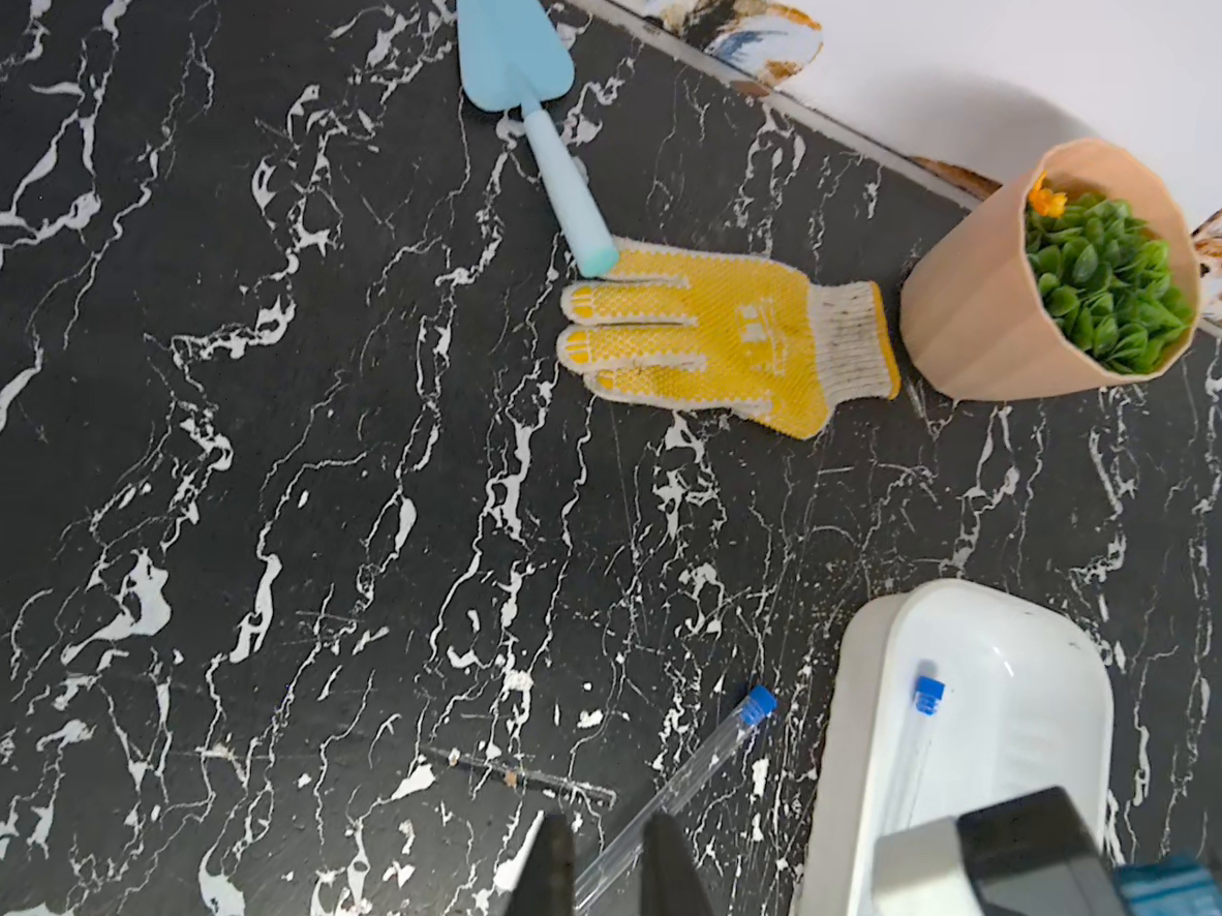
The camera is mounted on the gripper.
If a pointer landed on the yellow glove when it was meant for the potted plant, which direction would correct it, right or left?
right
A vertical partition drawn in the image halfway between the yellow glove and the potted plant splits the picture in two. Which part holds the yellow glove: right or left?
left
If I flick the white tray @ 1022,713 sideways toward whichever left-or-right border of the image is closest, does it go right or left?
right
